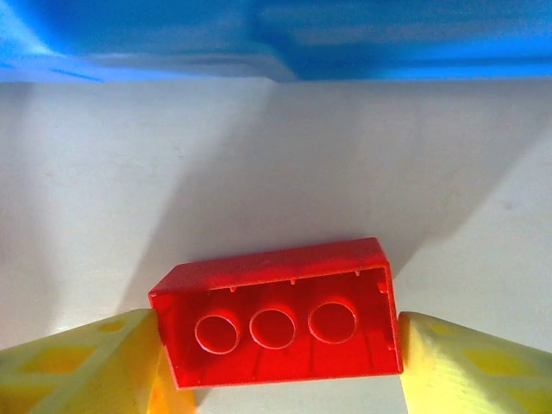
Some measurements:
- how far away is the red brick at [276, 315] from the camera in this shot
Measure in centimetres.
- Somewhere near 9 centimetres.
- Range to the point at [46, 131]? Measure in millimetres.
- I'd estimate 108 millimetres.
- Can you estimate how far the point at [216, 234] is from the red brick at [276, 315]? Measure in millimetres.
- Estimated: 34 millimetres.
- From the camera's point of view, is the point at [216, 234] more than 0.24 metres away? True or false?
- False.
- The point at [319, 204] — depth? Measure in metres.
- Close to 0.10 metres.
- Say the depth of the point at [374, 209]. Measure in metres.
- The point at [374, 209] sits about 0.10 metres away.
